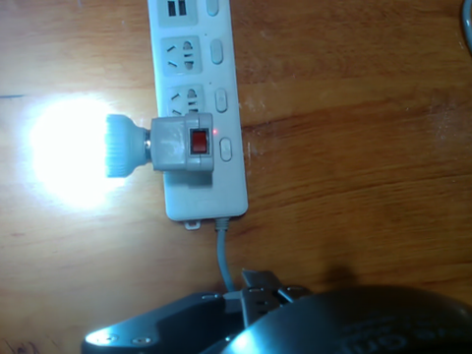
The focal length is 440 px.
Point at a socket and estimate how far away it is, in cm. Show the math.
Position in the image: (179, 47)
Opposite edges: (180, 36), (183, 74)
Size in pixels = sqrt((183 - 180)^2 + (74 - 36)^2) = 38 px
Real size ≈ 3.2 cm
Distance = focal length * real size / size in pixels = 440 * 3.2 / 38 = 37.1 cm
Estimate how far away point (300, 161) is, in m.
0.408
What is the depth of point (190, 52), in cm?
38.1
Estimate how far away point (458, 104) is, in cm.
40.8
